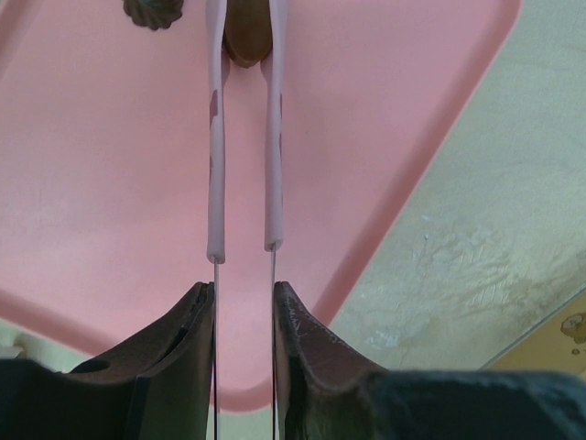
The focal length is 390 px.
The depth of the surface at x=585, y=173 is 28cm.
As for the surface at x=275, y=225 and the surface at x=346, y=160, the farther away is the surface at x=346, y=160.
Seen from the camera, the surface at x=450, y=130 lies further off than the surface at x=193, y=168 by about 3cm.
